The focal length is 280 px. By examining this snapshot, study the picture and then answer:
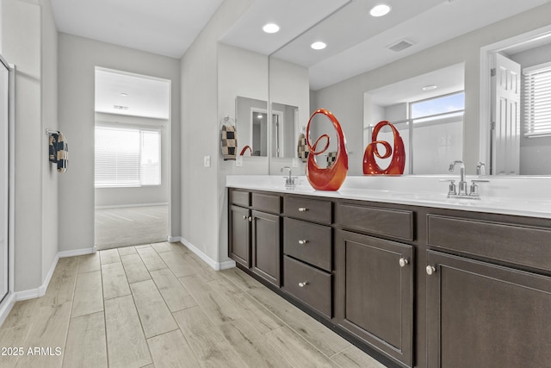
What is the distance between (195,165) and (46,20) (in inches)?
73.0

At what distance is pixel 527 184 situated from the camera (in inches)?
50.9

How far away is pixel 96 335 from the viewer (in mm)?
1659

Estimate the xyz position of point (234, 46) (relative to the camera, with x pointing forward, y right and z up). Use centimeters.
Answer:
(287, -42, 140)

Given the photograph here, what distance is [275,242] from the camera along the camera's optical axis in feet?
6.96

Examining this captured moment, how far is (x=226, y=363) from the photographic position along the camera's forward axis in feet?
4.64

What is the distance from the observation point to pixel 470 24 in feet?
4.82

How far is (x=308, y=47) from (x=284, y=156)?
106 centimetres

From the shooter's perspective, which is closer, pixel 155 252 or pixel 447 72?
pixel 447 72

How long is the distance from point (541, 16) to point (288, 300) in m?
2.11

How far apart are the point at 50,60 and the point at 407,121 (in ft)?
10.5

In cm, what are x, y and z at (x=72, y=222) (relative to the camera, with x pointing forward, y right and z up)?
(327, -236, -45)

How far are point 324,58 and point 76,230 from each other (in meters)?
3.30

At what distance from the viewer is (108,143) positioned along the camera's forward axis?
7648 mm

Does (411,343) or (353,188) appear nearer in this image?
(411,343)

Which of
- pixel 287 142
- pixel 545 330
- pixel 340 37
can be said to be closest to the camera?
pixel 545 330

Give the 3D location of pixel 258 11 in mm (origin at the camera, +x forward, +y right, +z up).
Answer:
(2268, -135, 1388)

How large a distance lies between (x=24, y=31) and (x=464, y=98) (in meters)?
3.11

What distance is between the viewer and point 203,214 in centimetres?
317

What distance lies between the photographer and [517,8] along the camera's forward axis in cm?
130

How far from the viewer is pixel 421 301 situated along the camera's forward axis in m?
1.17

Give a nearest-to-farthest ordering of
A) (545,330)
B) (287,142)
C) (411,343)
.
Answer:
(545,330) < (411,343) < (287,142)

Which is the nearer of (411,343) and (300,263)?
(411,343)
